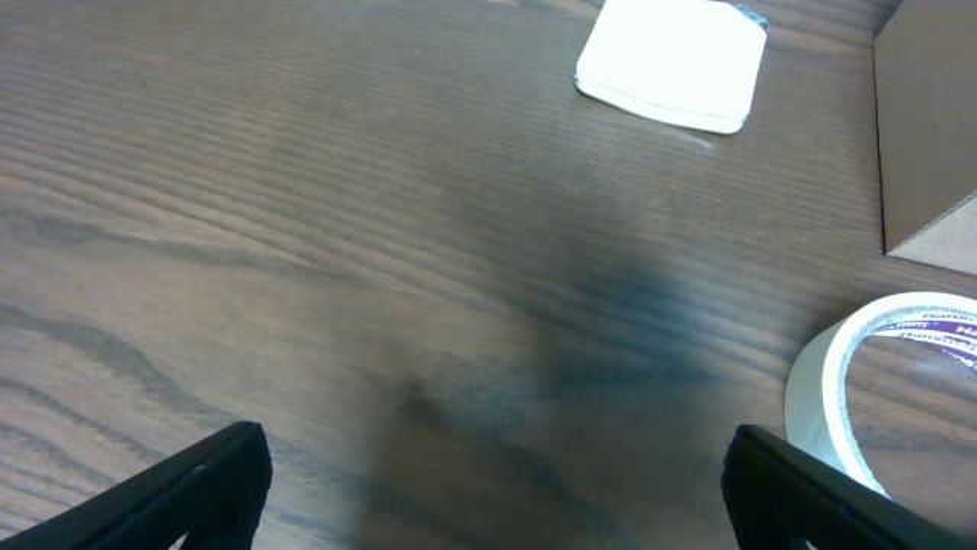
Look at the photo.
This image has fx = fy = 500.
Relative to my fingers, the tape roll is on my right.
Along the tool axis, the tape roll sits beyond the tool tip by 8 centimetres.
